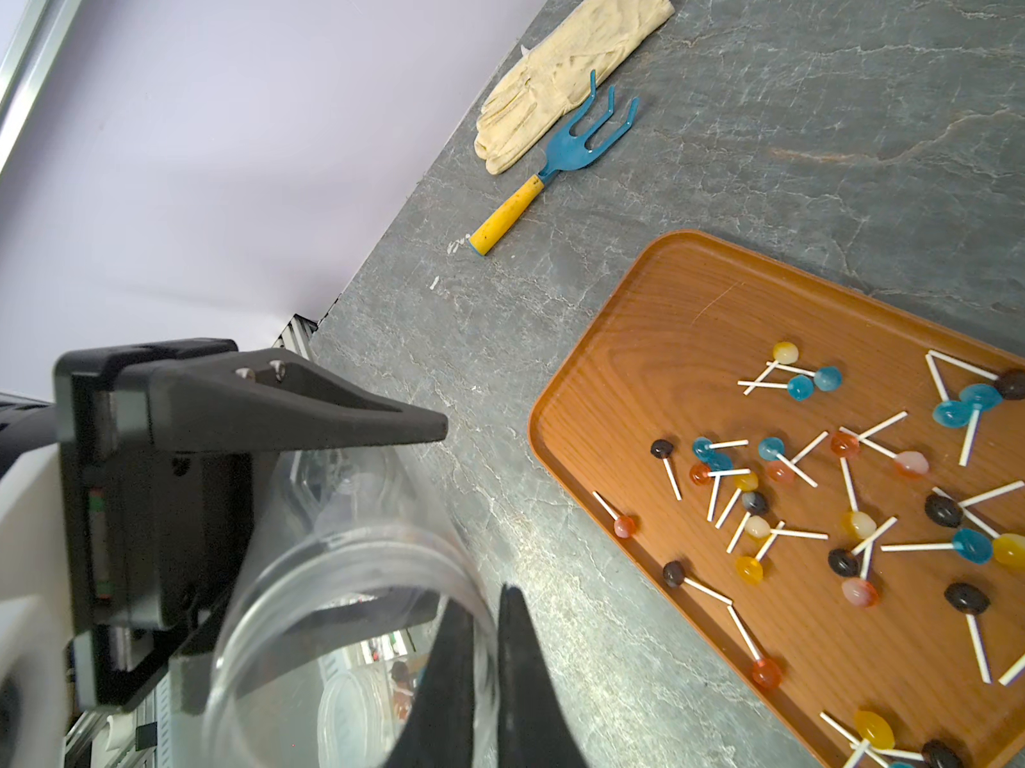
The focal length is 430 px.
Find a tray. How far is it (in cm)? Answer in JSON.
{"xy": [658, 319], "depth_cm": 35.9}
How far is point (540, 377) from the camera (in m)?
0.42
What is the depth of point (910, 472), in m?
0.24
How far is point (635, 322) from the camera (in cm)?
37.1
